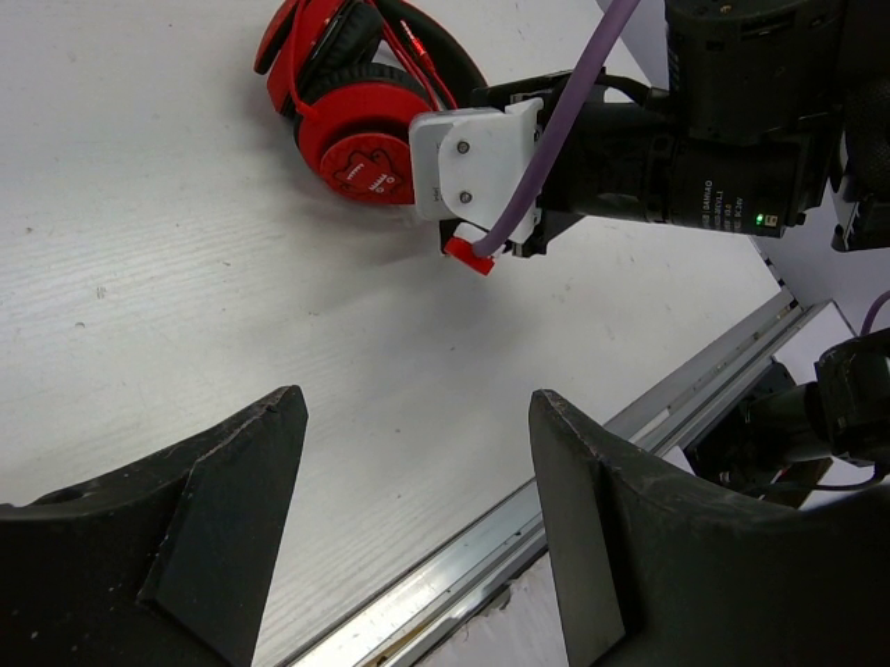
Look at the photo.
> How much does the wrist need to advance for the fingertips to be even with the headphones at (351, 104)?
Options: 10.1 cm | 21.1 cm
21.1 cm
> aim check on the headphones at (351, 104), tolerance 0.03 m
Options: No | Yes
No
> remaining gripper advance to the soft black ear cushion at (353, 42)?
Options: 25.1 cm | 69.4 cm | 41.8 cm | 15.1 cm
25.1 cm
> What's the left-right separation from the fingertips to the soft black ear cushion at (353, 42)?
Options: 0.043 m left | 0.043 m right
0.043 m left
